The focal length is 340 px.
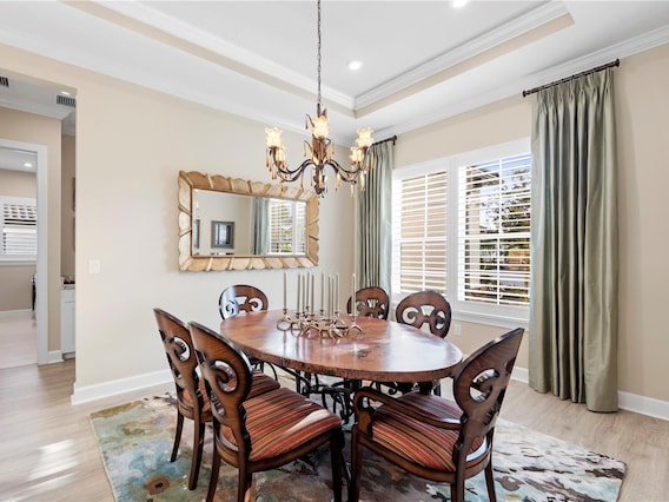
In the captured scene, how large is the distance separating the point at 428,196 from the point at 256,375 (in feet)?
10.1

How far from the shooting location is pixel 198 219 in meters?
3.65

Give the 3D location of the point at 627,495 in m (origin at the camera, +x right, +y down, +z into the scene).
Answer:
(1.59, 1.33, 1.81)

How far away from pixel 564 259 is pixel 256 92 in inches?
136

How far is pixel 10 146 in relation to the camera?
386 cm

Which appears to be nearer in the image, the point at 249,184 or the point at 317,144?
the point at 317,144

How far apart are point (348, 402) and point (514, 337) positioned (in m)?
1.55

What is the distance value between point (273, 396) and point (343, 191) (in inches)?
146

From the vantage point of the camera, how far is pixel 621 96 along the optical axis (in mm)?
2811

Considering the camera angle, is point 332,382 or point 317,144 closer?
point 317,144

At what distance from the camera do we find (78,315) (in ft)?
9.83

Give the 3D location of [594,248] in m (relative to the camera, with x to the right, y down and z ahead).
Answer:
(2.22, -0.02, 2.84)

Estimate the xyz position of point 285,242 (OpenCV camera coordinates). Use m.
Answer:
(-0.64, -0.11, 4.40)

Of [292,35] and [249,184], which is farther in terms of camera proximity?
[249,184]

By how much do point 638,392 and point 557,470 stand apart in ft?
4.47

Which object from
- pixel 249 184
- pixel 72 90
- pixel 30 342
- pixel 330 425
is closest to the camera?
pixel 330 425

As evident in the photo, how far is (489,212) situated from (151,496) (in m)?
3.71

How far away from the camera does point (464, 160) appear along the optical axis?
3.88 meters

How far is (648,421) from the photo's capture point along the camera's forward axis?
8.46 ft

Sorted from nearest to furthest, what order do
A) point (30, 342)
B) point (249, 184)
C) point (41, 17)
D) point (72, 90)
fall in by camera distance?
1. point (41, 17)
2. point (72, 90)
3. point (249, 184)
4. point (30, 342)

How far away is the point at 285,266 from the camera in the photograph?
435 cm

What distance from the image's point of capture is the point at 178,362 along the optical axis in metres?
1.71

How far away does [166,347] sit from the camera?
5.79 feet
